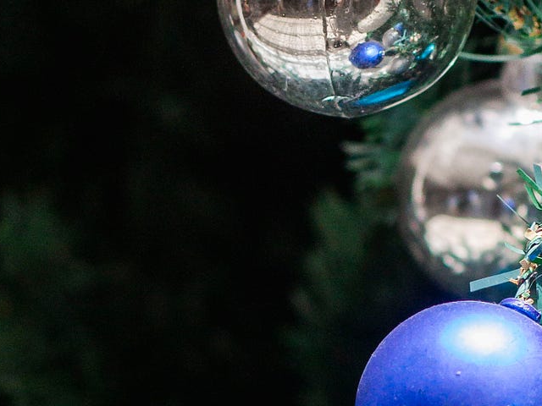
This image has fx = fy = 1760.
Length of the glossy silver ornament seen at (475, 179) (longest side) (meters)? Roughly is fine. Reply in plain English. About 0.07 m, I think.
